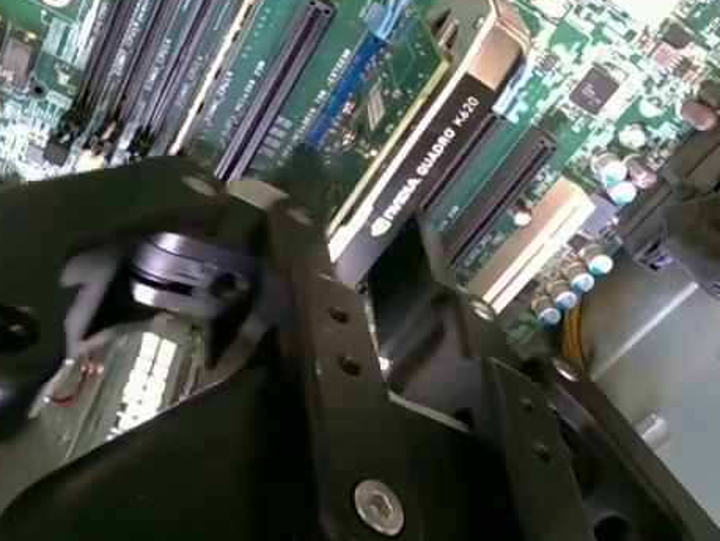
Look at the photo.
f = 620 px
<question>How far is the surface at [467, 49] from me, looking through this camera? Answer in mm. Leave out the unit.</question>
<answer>120</answer>
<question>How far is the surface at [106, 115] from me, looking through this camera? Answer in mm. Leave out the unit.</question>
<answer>184</answer>
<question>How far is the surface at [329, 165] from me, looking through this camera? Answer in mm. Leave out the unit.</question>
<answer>152</answer>
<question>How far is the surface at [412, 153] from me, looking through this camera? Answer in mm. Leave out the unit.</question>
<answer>128</answer>
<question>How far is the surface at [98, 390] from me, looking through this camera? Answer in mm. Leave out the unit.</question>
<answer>198</answer>
